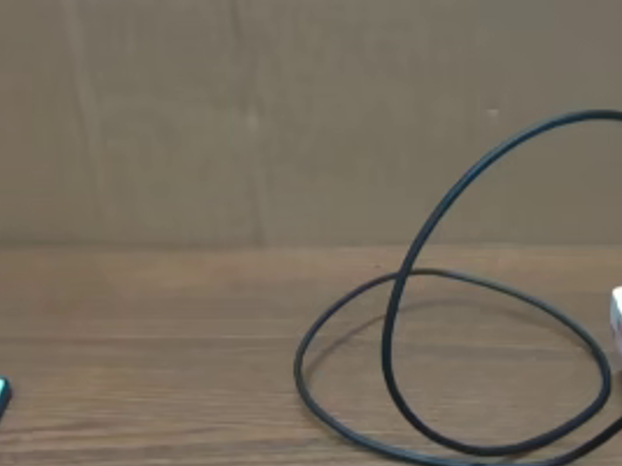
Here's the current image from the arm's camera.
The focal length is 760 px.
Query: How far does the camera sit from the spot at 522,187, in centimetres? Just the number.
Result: 59.9
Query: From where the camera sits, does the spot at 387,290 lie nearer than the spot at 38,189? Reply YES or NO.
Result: YES
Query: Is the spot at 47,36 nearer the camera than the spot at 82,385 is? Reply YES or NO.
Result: NO
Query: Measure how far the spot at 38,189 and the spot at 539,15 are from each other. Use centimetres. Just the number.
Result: 45.2
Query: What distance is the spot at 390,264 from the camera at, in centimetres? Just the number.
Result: 60.6
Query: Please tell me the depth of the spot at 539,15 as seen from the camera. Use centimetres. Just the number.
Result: 54.8
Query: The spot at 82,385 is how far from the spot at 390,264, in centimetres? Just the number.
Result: 25.5
